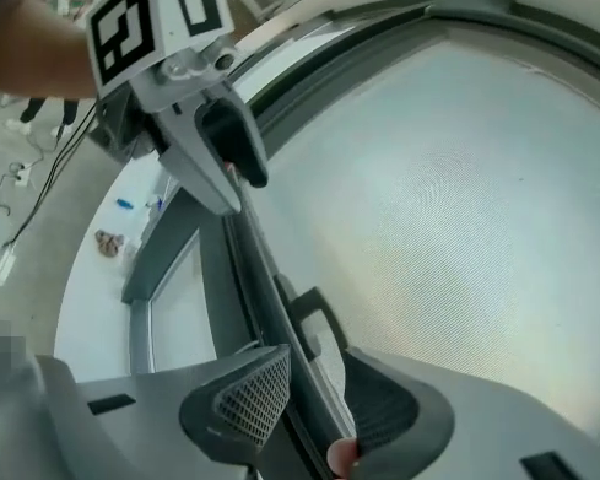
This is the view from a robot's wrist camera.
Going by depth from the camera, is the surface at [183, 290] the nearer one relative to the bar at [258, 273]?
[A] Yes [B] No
B

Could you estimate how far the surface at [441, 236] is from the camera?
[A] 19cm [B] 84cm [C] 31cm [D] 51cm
A

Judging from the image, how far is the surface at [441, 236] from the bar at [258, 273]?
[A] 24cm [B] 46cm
A

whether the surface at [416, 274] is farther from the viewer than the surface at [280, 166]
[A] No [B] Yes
A

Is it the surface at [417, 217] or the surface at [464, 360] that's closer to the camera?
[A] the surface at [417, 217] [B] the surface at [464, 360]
B

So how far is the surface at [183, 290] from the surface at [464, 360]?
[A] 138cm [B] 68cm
B

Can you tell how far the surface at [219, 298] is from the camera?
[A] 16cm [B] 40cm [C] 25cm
C

